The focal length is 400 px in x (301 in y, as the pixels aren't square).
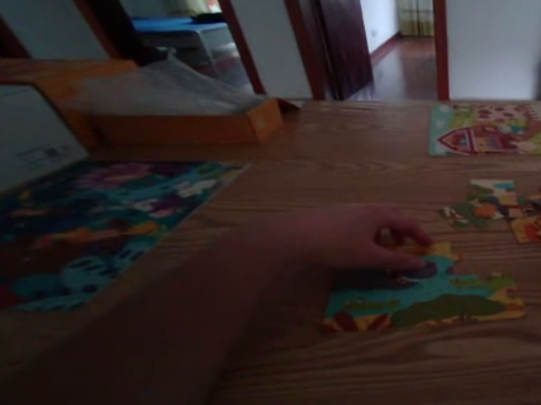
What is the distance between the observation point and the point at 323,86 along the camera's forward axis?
3.02 metres

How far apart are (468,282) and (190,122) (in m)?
0.55

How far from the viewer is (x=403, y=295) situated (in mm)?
326

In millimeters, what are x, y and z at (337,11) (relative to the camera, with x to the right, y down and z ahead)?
(407, -1747, 2888)

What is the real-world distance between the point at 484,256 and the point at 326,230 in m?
0.15

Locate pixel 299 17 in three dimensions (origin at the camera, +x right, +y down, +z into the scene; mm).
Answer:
(150, -1468, 2617)

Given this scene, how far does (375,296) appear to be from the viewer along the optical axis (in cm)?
33.6

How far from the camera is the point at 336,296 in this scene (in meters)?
0.35

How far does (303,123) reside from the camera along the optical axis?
78.4 centimetres

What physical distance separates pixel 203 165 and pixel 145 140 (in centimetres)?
13.3

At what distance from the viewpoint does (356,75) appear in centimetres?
327.3

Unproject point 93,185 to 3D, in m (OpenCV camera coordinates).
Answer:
(-0.194, -0.028, 0.657)

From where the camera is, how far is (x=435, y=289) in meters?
0.32

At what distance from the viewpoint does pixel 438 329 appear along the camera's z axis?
0.28 m

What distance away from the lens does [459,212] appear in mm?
410
